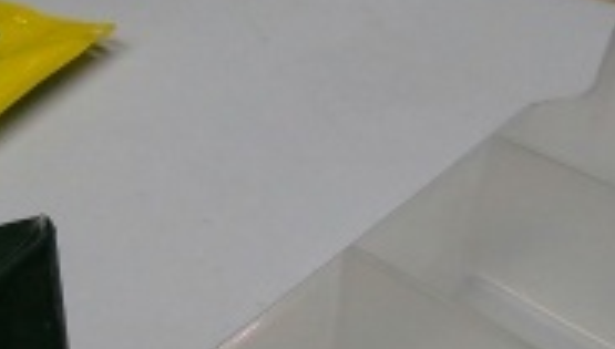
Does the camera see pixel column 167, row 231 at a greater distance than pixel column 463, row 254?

yes

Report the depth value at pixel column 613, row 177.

roughly 10 in

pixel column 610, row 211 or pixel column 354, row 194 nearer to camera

pixel column 610, row 211

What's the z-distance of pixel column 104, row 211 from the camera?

roughly 12 in

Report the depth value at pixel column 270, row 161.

roughly 13 in

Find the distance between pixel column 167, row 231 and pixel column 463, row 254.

roughly 5 in

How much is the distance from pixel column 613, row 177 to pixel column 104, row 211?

roughly 8 in

